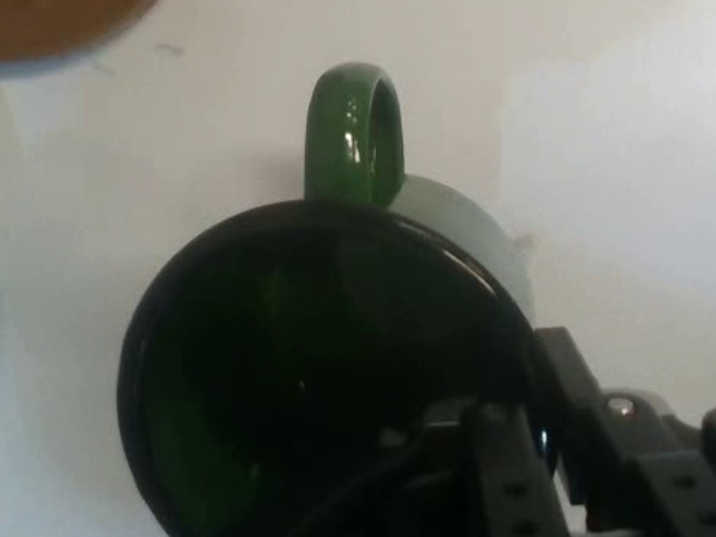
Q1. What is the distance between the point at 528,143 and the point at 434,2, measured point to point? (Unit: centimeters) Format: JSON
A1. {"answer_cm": 5.7}

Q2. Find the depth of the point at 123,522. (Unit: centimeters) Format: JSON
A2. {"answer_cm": 34.0}

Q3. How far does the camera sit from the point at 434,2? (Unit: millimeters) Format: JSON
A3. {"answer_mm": 311}

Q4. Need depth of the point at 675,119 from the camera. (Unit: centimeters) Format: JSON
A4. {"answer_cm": 30.4}

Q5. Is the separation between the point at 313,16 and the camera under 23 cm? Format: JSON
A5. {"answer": false}

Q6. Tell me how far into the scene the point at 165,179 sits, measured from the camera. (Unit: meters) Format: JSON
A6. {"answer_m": 0.327}

